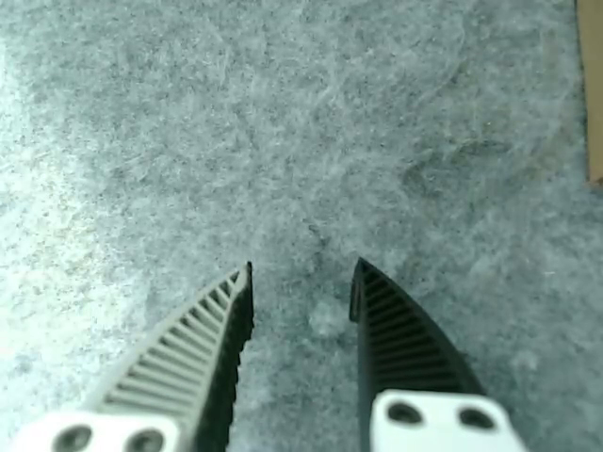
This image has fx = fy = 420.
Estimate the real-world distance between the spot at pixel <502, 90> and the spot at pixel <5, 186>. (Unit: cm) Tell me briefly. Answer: Looks like 18.2 centimetres.
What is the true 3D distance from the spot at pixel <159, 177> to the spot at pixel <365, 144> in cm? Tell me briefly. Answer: About 7.4 centimetres, straight-line.
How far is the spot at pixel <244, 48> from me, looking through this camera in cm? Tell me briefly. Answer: Looks like 16.0 centimetres.
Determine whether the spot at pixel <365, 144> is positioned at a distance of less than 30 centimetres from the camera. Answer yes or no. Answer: Yes
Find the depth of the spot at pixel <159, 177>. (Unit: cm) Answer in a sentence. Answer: It's about 15.1 centimetres away.
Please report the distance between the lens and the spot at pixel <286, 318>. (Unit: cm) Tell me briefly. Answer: About 13.9 centimetres.
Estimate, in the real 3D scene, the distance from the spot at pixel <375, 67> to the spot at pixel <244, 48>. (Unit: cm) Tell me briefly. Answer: approx 4.9 centimetres
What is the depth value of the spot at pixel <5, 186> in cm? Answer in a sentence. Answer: I'd estimate 15.3 centimetres.
